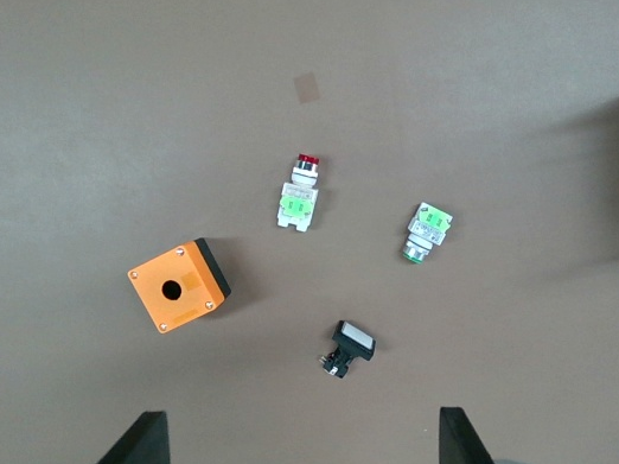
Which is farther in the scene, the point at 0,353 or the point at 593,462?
the point at 0,353

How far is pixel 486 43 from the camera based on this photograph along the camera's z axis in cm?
49.1

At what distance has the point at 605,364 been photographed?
52.4 centimetres

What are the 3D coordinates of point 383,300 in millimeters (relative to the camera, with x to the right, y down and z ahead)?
(88, 82, 540)

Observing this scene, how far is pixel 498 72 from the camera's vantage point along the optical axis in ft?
1.620

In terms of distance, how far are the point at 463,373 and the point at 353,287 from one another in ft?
0.559

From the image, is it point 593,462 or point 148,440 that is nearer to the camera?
point 148,440

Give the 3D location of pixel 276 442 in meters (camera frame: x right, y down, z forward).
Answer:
(-0.041, 0.268, 0.579)

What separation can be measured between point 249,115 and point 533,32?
0.322 metres

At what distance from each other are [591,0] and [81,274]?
2.153 ft

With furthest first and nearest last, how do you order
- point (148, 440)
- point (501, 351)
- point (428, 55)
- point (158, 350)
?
1. point (158, 350)
2. point (501, 351)
3. point (428, 55)
4. point (148, 440)

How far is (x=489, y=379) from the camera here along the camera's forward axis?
541 mm

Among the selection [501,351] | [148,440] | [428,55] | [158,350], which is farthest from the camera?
[158,350]

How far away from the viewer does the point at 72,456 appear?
60.9cm

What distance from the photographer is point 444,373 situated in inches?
21.47

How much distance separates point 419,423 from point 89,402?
16.55 inches

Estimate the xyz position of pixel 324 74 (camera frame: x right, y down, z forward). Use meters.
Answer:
(0.017, -0.174, 0.512)

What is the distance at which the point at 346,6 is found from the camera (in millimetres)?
500

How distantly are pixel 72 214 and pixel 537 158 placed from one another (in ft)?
1.784

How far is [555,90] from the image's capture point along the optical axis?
0.490 meters

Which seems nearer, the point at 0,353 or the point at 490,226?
the point at 490,226

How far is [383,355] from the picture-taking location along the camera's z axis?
1.803 ft

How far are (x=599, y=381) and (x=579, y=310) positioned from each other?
0.312ft
